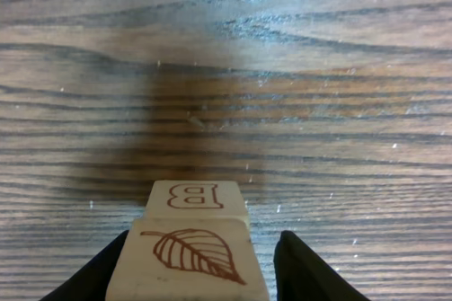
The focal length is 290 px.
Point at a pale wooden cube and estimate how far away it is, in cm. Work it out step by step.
Location: (187, 264)
Endpoints: (118, 261), (257, 261)
Apparent size = 257 - 118 = 139 px
Physical size ~ 3.1 cm
Depth = focal length * physical size / apparent size = 290 * 3.1 / 139 = 6.5 cm
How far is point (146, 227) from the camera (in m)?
0.077
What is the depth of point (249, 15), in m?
0.096
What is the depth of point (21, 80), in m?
0.099
